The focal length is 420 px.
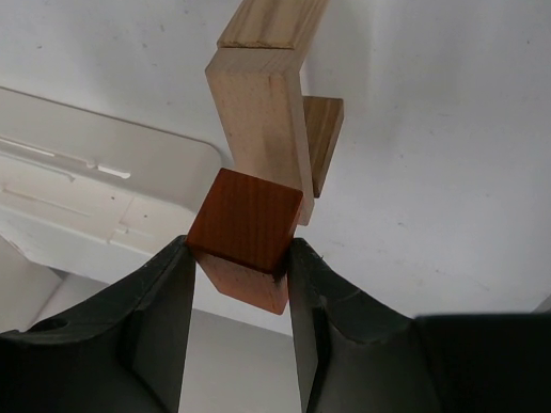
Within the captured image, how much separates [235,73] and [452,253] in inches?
9.55

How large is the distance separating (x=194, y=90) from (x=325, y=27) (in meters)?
0.10

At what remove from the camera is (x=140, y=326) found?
3.10 inches

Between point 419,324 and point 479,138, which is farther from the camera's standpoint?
point 479,138

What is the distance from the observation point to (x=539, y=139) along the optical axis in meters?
0.21

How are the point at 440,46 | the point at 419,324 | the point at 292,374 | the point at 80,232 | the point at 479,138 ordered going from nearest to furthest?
the point at 419,324, the point at 440,46, the point at 479,138, the point at 80,232, the point at 292,374

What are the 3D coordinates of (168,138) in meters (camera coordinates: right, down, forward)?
(-0.077, -0.049, 0.294)

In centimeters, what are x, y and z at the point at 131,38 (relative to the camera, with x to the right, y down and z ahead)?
(-8.4, -9.8, 23.7)

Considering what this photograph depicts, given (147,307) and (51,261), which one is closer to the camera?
(147,307)

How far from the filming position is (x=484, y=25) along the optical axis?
17.6 cm

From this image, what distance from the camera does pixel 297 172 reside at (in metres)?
0.17

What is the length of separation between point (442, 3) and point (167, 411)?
0.591 ft

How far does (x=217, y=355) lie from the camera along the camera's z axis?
0.68 meters

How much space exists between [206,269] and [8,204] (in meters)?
0.30

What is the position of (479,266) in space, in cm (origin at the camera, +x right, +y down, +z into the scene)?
(15.3, 4.5, 32.0)

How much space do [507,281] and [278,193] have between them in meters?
0.27

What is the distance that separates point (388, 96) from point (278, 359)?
1.790 ft

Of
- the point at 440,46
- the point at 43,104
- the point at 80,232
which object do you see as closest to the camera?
the point at 440,46

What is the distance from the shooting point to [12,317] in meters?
0.70

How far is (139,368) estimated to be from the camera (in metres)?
0.08

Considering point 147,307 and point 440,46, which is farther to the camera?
point 440,46

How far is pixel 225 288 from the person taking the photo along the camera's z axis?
0.528ft

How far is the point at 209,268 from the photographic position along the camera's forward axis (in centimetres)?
14.3
